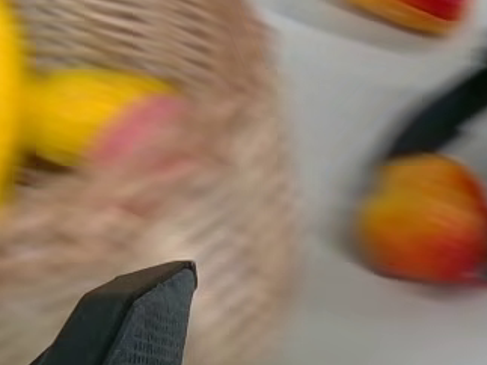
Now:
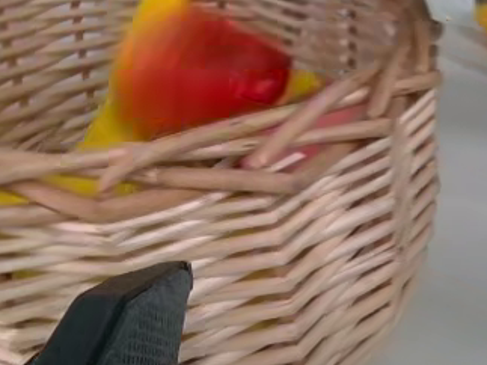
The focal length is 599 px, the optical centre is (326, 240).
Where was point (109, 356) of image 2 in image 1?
on the gripper
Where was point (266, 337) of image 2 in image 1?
out of view
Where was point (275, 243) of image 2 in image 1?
hidden
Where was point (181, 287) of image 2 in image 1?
on the gripper
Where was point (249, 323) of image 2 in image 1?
out of view
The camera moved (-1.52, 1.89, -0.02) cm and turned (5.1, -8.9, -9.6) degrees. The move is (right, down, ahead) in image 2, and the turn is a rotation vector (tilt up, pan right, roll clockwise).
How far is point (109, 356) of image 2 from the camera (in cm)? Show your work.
Same point in image 1: it moves with the camera, so can't triangulate
Depth ≈ 7.0 cm
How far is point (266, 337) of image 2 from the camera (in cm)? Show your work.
Same point in image 1: out of view, so can't triangulate
Depth ≈ 16.0 cm
